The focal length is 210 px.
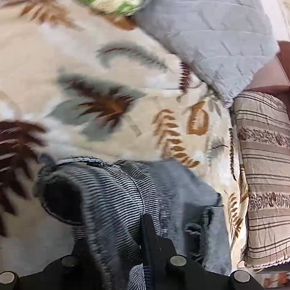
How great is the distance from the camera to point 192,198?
0.342 m

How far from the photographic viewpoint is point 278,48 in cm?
65.9

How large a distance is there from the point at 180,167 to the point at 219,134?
1.215ft

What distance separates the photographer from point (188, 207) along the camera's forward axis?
33.0 cm

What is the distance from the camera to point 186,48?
1.683ft

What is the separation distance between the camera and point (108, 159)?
25.2cm

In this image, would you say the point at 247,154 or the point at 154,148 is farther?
the point at 247,154

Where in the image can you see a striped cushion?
(266,181)

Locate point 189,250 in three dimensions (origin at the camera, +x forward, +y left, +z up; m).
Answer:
(0.309, -0.076, -0.171)

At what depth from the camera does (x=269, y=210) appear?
652 millimetres

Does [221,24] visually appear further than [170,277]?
Yes

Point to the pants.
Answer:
[107, 202]

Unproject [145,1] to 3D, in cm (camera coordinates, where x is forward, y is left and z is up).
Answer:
(37.0, -0.9, 30.5)

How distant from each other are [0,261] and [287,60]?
1.335m

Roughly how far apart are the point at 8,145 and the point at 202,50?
0.539m

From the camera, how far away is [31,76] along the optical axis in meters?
0.197

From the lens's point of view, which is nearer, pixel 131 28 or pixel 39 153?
pixel 39 153

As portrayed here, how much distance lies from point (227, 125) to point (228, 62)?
0.808ft

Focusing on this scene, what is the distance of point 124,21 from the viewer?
0.407 meters
